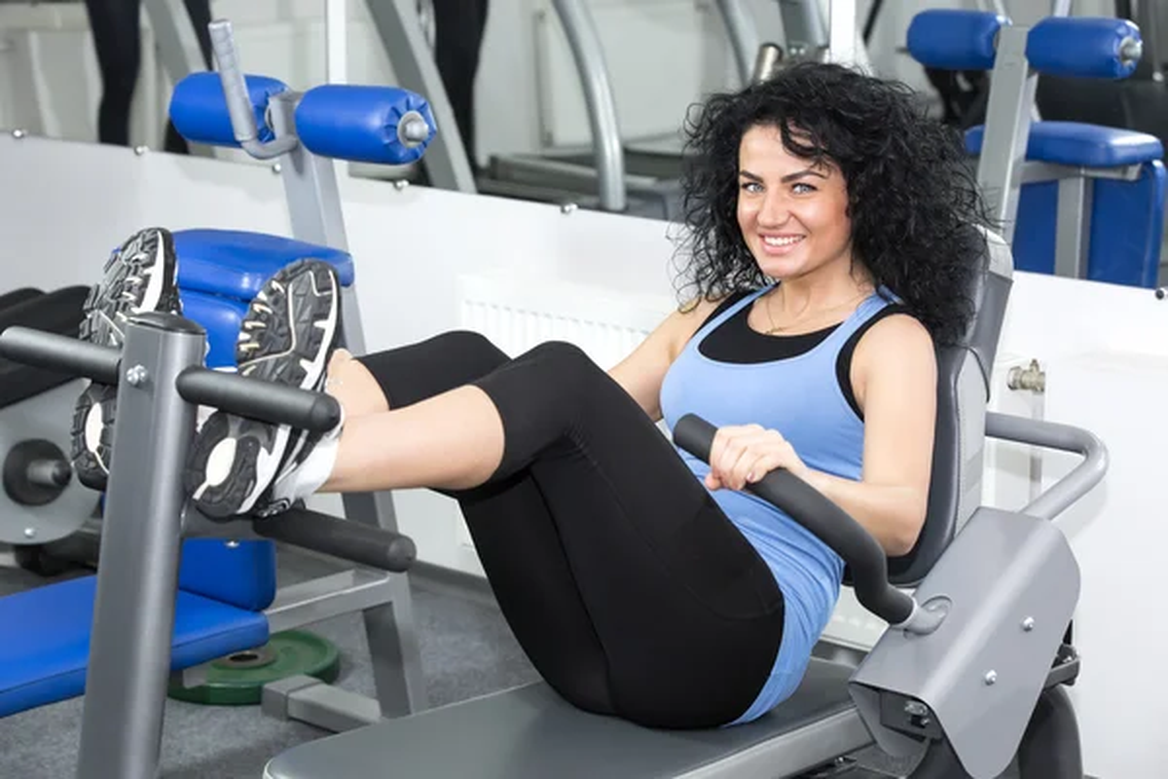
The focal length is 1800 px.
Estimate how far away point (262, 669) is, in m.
3.26
